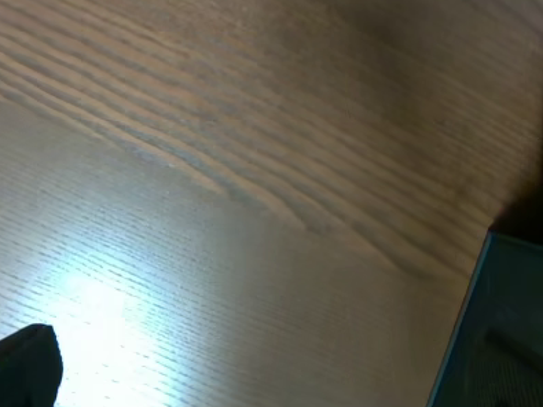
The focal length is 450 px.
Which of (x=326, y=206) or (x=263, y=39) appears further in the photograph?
(x=326, y=206)

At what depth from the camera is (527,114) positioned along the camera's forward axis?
12.90 inches

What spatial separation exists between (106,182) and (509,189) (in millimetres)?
289

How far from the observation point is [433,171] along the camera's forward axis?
32.4cm

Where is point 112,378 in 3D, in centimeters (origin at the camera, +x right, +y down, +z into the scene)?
(-11.3, 12.4, 31.5)

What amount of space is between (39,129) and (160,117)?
3.10 inches

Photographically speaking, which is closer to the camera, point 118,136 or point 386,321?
point 118,136

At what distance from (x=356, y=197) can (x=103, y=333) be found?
0.660 ft

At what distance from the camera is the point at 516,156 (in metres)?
0.331

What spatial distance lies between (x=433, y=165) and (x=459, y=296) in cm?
10.2

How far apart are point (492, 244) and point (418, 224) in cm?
5.5

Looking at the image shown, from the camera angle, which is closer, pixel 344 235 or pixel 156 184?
pixel 156 184

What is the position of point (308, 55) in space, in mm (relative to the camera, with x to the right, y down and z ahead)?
(25, -101, 302)

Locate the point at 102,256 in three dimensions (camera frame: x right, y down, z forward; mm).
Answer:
(-115, 36, 302)

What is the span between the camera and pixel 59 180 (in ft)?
0.957

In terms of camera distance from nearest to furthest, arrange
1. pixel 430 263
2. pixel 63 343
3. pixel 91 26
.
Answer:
pixel 91 26 < pixel 63 343 < pixel 430 263

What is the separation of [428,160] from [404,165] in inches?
0.71

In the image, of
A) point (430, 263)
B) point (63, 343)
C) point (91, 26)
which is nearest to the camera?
point (91, 26)

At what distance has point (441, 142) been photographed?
322 millimetres

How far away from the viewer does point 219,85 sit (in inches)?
11.68

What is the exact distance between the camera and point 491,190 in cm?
33.2

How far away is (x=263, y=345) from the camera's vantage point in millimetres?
326

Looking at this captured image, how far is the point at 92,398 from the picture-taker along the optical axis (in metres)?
0.315
